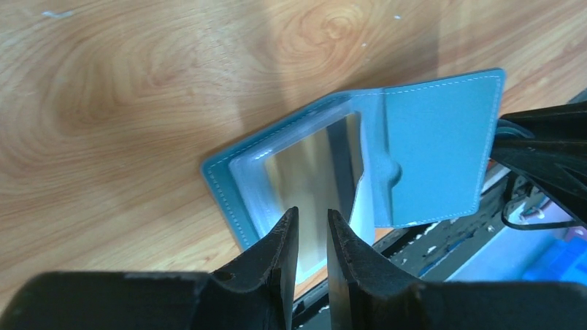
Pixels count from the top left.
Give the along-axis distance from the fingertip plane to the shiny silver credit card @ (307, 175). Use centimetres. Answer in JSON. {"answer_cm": 1.7}
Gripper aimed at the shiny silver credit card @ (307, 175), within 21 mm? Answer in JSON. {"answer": true}
